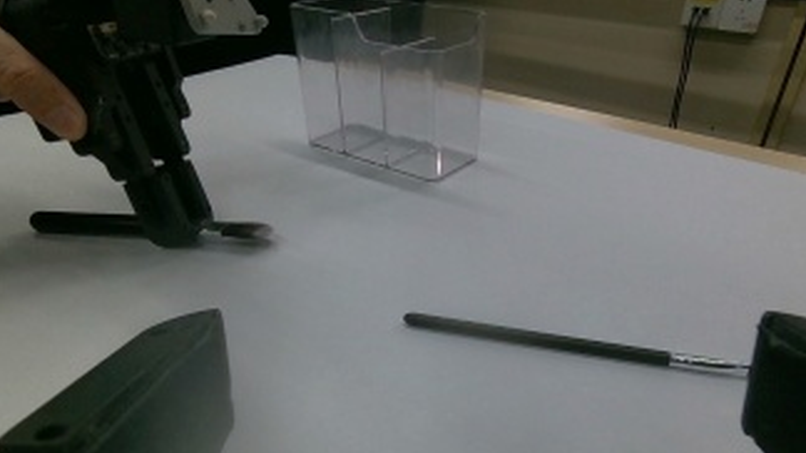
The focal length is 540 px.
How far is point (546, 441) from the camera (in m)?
0.195
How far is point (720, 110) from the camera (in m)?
1.374
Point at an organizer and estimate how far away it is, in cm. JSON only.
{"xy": [389, 51], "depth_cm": 33.6}
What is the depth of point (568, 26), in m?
1.479
